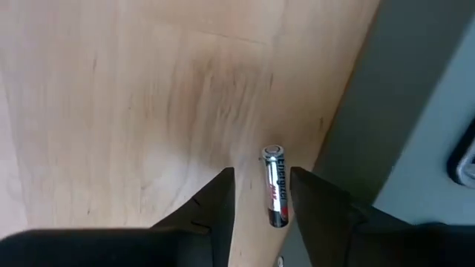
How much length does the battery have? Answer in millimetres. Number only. 40
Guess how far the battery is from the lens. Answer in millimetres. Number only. 107
